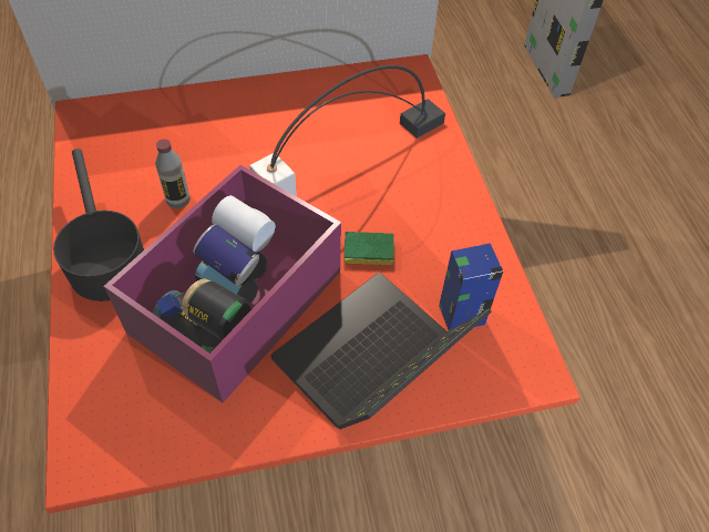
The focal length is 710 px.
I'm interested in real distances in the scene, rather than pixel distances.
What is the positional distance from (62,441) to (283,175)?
0.68 m

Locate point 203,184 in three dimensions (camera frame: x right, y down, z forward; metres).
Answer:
(-0.357, -0.192, 1.664)

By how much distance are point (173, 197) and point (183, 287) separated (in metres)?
0.23

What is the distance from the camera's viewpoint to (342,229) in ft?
5.24

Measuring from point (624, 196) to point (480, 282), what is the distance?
1.50m

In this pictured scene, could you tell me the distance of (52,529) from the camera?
185.0 centimetres

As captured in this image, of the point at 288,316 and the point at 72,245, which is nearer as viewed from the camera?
the point at 288,316

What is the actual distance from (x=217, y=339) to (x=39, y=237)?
4.366 feet

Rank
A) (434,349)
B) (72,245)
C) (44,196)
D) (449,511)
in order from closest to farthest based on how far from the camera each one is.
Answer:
1. (434,349)
2. (72,245)
3. (449,511)
4. (44,196)

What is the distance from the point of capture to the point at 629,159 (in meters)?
2.69

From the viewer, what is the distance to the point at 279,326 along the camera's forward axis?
1392mm

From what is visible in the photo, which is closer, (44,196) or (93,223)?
(93,223)

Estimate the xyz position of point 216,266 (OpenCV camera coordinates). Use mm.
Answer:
(-266, 1, 1359)

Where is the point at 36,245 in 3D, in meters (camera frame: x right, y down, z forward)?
(-1.076, -0.069, 2.383)

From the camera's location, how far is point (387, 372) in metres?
1.38

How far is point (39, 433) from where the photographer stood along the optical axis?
1999mm

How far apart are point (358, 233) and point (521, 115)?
1.51 m

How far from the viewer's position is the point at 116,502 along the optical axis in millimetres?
1894

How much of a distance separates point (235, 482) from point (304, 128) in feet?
3.20

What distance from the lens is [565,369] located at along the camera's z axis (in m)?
1.40

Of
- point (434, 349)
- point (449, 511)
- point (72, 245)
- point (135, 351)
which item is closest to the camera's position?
point (434, 349)

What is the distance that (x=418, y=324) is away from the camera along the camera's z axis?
1.44m
